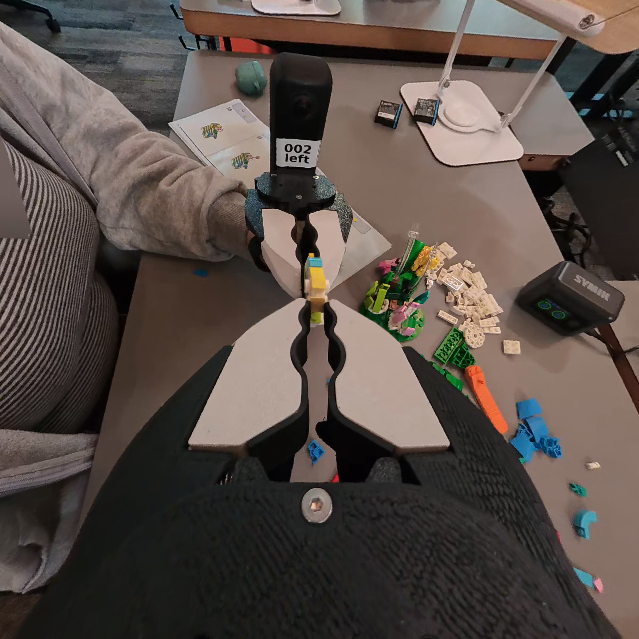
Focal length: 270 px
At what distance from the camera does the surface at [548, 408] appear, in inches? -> about 11.9 in
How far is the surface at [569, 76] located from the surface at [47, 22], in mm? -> about 3546 mm
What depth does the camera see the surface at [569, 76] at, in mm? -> about 1928 mm
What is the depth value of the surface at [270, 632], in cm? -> about 3.7 cm
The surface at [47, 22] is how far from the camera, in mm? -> about 1717 mm
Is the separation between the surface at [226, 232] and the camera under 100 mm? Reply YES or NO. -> NO
